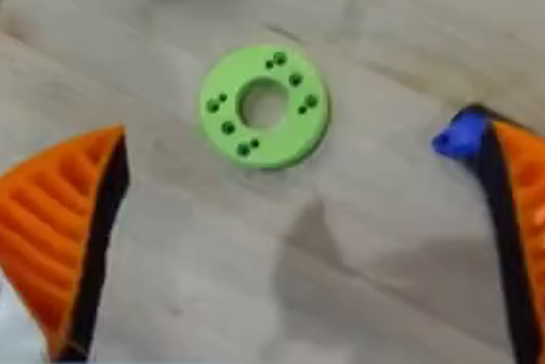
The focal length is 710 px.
> What would you say the width of the green disc is, in cm? Reply in plain English.
The breadth of the green disc is about 8.9 cm.
